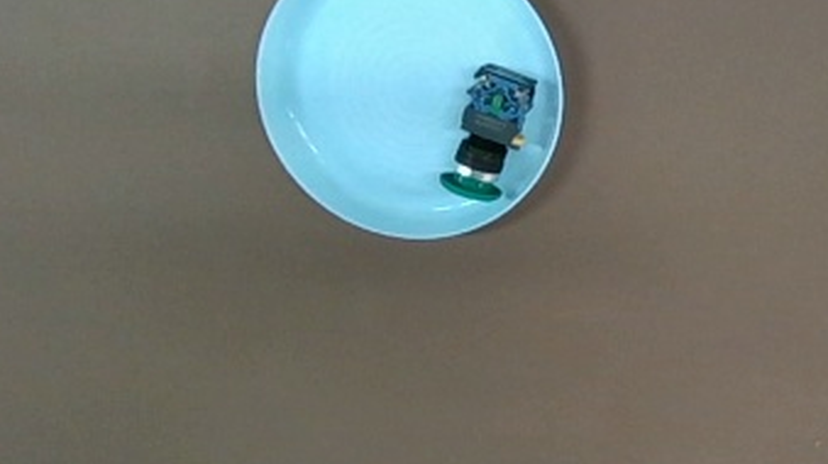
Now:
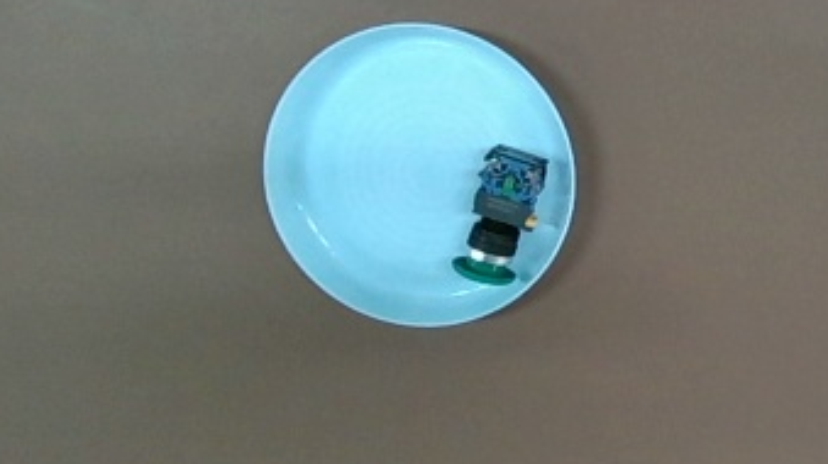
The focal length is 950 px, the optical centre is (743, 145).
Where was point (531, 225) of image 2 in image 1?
[518, 144]
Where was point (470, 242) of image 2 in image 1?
[457, 158]
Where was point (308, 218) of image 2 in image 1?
[300, 128]
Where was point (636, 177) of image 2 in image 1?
[623, 101]
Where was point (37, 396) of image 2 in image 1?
[35, 290]
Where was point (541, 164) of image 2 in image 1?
[529, 84]
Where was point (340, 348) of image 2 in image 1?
[329, 256]
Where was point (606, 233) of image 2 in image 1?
[593, 155]
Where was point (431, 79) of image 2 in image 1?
out of view
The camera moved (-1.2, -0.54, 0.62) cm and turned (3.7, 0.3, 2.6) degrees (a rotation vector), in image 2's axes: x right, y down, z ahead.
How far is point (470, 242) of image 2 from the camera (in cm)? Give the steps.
In image 1: (457, 158)
Lens distortion: small
With the camera's turn undone = (457, 158) rotated by (-3.7, -0.3, -2.6) degrees = (453, 233)
Shift in x = 453 - 470 = -17 px
Pixels from centre = 453 - 743 = -290 px
Depth = (focal length * move right - pixels from centre * move ahead) / shift = (950 * (-1.2) - (-290) * 0.62) / (-17) = (-1140 - (-179.8)) / (-17) = -960.2 / (-17) = 56.5 cm
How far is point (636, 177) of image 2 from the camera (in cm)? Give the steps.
In image 1: (623, 101)
Lens distortion: small
With the camera's turn undone = (623, 101) rotated by (-3.7, -0.3, -2.6) degrees = (618, 168)
Shift in x = 618 - 636 = -18 px
Pixels from centre = 618 - 743 = -125 px
Depth = (focal length * move right - pixels from centre * move ahead) / shift = (950 * (-1.2) - (-125) * 0.62) / (-18) = (-1140 - (-77.5)) / (-18) = -1062.5 / (-18) = 59.0 cm
